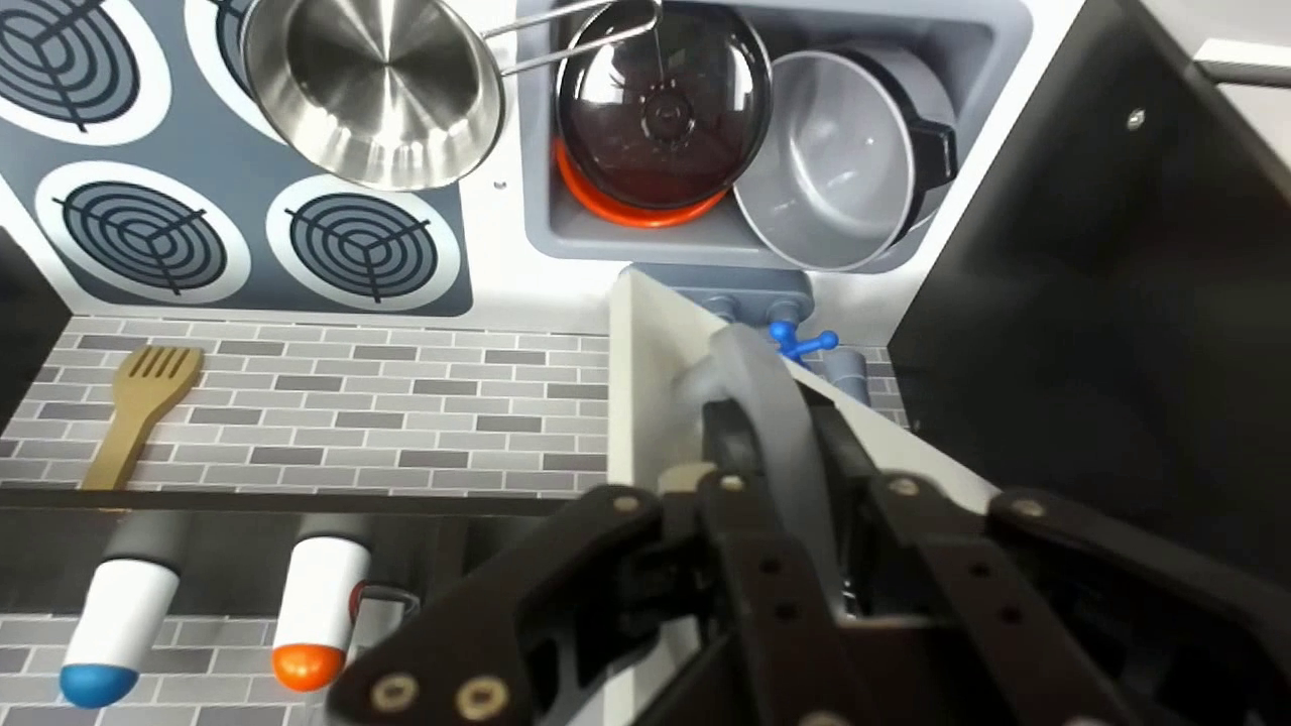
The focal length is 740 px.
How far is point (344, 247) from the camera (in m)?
0.466
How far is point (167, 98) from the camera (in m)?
0.384
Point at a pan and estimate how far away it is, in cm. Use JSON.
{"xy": [378, 96], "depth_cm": 37.9}
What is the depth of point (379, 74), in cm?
37.2
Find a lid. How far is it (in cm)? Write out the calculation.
Pixel: (666, 112)
Edges: (576, 165), (766, 55)
Size in the image = sqrt((766 - 576)**2 + (165 - 55)**2) = 220 px
Real size ~ 11.9 cm
Distance from the camera = focal length * real size / size in the image = 740 * 11.9 / 220 = 40.0 cm
